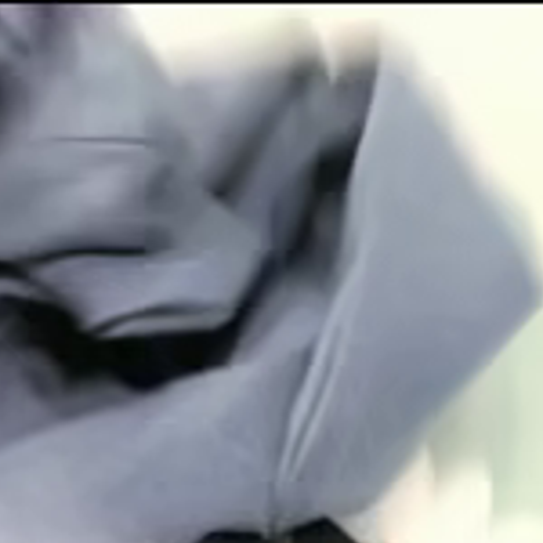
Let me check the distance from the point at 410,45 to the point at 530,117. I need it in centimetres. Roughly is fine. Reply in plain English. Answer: Measured in 3D, the distance from the point at 410,45 to the point at 530,117 is 4 centimeters.
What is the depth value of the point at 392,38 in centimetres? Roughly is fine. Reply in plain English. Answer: Relative to the camera, the point at 392,38 sits at a depth of 25 centimeters.
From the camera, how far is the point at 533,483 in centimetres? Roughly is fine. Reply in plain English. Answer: From the lens, the point at 533,483 is about 24 centimeters away.
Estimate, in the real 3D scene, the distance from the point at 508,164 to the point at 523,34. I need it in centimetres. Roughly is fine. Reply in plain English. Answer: The direct distance between the point at 508,164 and the point at 523,34 works out to 3 centimeters.
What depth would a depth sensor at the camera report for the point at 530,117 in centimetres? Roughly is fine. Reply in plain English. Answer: The distance between the lens and the point at 530,117 is 23 centimeters.
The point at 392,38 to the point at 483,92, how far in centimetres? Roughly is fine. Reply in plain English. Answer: The estimated distance from the point at 483,92 to the point at 392,38 is 3 centimeters.
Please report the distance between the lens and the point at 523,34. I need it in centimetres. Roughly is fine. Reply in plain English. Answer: The camera sees the point at 523,34 at a depth of 23 centimeters.
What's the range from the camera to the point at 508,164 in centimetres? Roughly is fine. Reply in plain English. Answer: The camera sees the point at 508,164 at a depth of 23 centimeters.
